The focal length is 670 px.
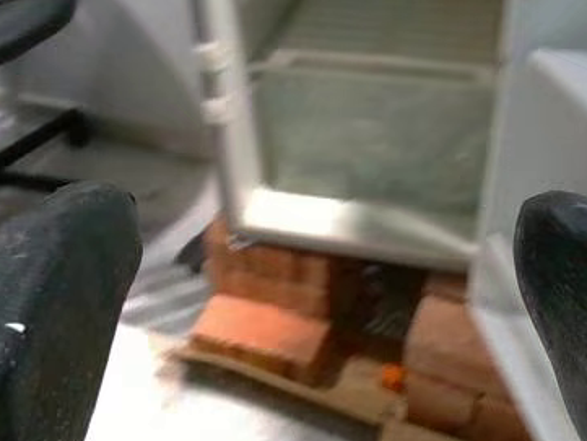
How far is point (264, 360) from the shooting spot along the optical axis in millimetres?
1027

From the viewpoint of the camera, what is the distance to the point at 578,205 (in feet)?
0.29

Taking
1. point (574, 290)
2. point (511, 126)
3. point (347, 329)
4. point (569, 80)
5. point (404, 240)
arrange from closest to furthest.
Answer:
point (574, 290), point (569, 80), point (511, 126), point (404, 240), point (347, 329)

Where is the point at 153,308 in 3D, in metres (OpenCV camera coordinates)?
(-0.252, 0.157, 1.184)

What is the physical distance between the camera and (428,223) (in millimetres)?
948

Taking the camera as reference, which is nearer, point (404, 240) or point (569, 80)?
point (569, 80)

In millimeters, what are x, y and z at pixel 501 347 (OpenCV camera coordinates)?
(233, 141, 745)

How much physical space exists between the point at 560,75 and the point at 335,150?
1.463 ft

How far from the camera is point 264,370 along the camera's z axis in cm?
103.3

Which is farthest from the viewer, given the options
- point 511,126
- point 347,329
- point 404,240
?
point 347,329

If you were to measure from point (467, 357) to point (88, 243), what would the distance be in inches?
32.80

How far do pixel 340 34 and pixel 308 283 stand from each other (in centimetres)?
38.3

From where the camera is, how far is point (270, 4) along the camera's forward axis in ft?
2.98

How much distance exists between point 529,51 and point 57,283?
0.57 meters

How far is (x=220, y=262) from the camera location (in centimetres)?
107.0

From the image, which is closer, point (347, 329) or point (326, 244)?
point (326, 244)

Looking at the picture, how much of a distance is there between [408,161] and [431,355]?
0.27 m

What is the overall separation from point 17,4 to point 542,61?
3.011ft

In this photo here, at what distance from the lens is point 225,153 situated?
904 mm

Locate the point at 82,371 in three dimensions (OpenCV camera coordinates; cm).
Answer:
(-2.5, 1.8, 7.9)

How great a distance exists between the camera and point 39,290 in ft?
0.22

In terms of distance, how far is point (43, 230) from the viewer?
0.246ft

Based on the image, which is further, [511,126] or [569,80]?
[511,126]
